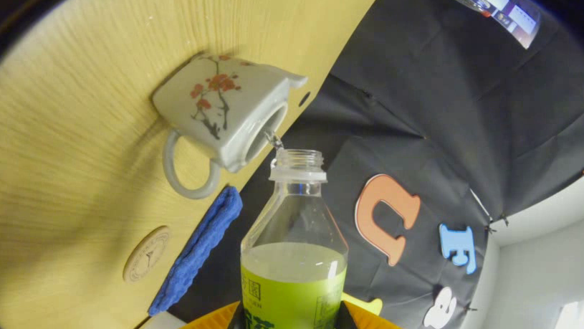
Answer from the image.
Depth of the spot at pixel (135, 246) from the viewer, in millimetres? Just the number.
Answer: 202
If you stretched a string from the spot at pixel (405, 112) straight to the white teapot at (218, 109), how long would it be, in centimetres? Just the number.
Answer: 112.7
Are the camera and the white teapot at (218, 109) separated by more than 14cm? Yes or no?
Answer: no
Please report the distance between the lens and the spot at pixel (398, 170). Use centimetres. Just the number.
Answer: 94.5
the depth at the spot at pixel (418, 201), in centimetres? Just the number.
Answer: 92.3
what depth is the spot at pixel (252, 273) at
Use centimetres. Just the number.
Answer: 10.1
